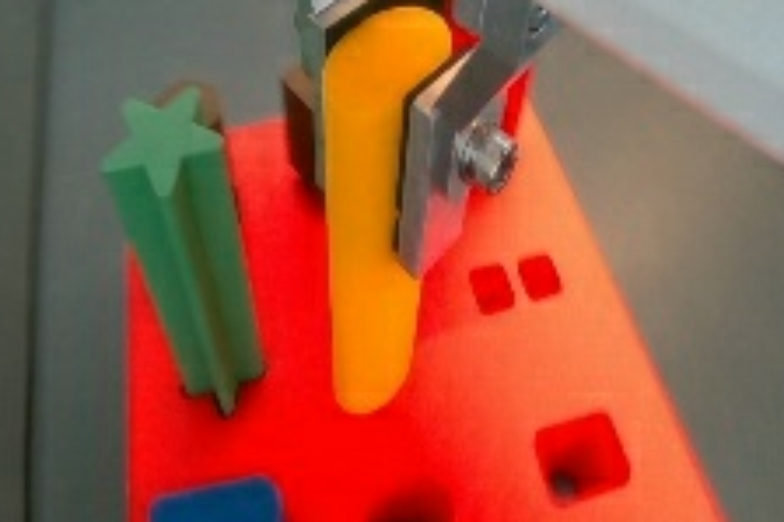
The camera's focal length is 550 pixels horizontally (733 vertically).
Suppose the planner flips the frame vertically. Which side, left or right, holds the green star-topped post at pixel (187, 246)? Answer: left
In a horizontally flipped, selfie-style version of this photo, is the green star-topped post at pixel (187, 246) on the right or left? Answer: right
